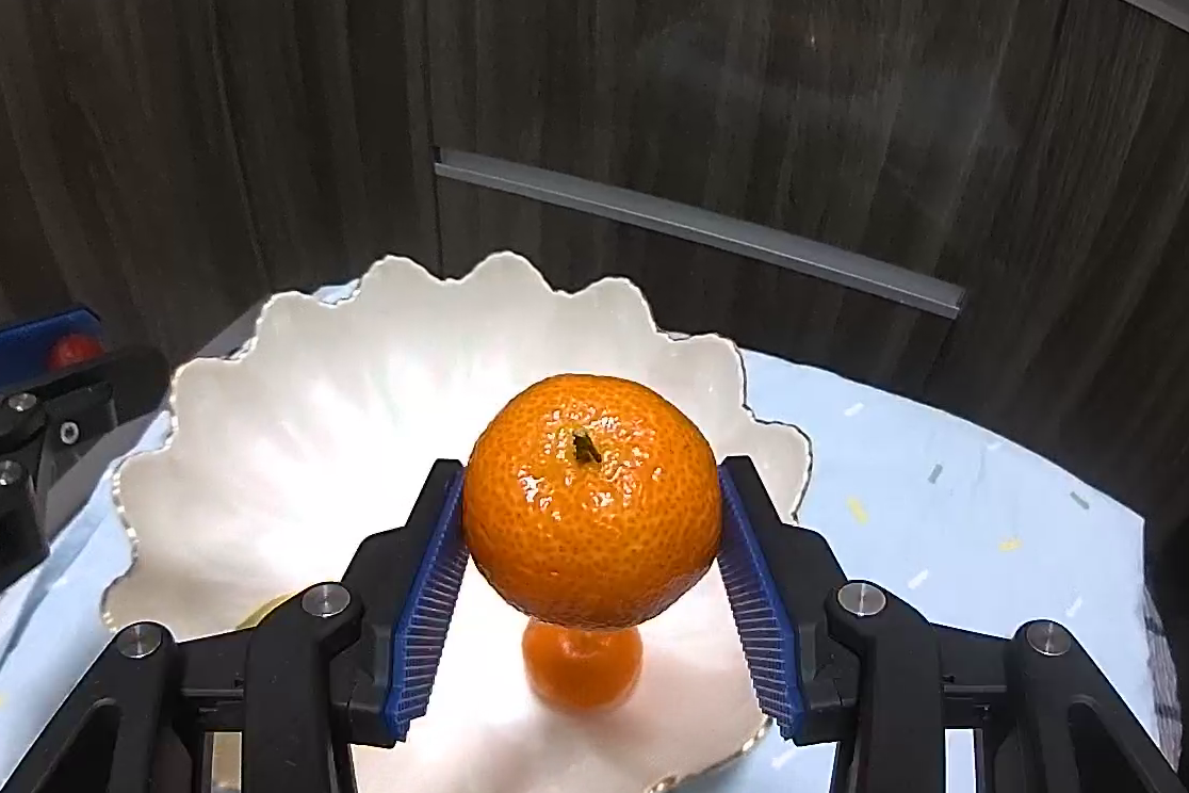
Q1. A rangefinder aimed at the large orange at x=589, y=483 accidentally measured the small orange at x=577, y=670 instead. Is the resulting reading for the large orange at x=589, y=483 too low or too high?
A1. too high

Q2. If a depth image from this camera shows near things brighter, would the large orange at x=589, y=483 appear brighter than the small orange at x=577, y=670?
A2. yes

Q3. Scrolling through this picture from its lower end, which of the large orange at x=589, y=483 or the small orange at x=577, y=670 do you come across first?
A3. the small orange

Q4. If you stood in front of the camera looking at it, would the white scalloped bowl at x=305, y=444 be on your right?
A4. yes

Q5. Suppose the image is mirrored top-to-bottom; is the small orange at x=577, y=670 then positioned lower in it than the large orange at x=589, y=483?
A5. no

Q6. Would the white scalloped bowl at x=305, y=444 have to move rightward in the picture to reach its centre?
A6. yes

